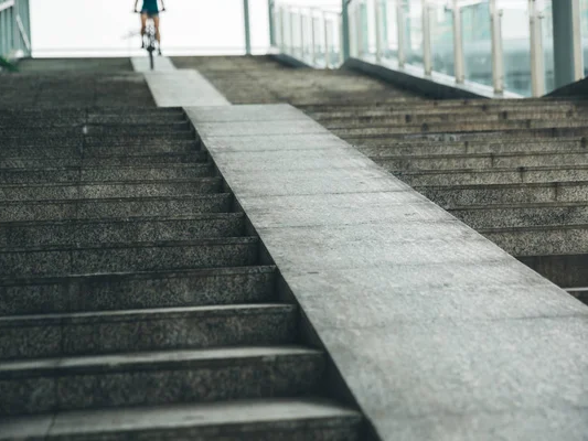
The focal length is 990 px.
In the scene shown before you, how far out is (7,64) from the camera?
17.7m

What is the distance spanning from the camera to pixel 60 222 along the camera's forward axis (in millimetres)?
5159

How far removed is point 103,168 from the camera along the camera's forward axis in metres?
6.58

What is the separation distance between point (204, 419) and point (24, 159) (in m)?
4.13

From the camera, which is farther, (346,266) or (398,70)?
(398,70)

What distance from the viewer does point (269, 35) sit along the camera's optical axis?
998 inches

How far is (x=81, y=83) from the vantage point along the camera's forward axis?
46.0ft

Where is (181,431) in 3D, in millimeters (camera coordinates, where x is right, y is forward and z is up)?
(-368, 3231, -690)

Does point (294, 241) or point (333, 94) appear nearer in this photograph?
point (294, 241)

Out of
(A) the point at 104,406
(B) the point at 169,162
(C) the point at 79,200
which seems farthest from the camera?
(B) the point at 169,162

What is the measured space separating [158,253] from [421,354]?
1676 mm

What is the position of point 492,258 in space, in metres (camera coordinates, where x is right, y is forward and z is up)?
(0.92, 4.59, -0.18)

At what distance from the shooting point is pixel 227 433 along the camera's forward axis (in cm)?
324

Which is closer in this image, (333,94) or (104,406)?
(104,406)

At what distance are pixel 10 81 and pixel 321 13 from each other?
647 cm

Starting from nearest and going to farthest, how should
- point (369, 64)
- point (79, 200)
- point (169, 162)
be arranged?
point (79, 200), point (169, 162), point (369, 64)

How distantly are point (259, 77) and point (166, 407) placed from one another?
12477mm

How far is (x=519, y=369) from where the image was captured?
349 centimetres

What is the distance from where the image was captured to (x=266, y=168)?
21.3 ft

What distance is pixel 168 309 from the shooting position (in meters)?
4.12

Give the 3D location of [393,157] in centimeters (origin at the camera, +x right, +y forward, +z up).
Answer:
(71, 707, 45)

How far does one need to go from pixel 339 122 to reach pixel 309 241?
4.20 meters

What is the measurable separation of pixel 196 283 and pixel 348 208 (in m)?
1.33
